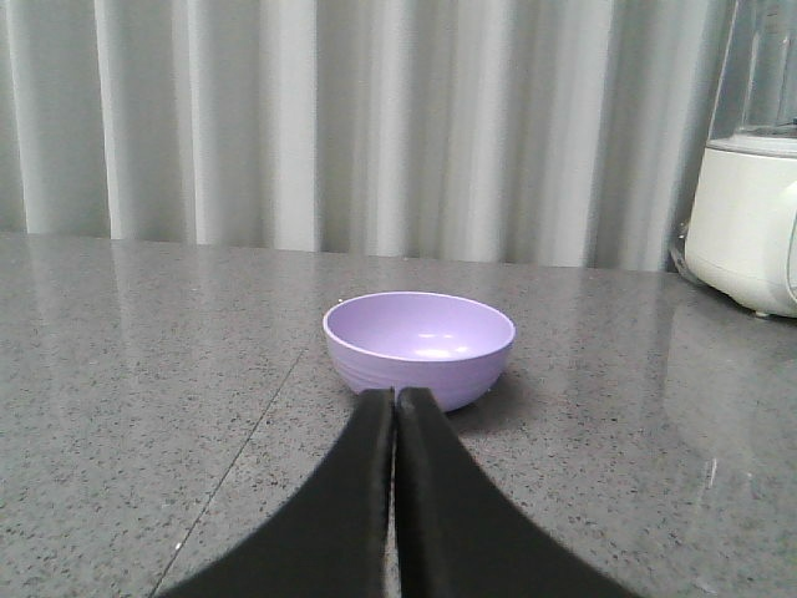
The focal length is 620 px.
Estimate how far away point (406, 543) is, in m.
0.088
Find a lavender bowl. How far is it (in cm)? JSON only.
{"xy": [443, 343], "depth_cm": 47.9}
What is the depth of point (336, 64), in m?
0.802
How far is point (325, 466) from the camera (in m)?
0.087
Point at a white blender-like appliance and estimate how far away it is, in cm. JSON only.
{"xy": [740, 252], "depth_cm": 63.9}
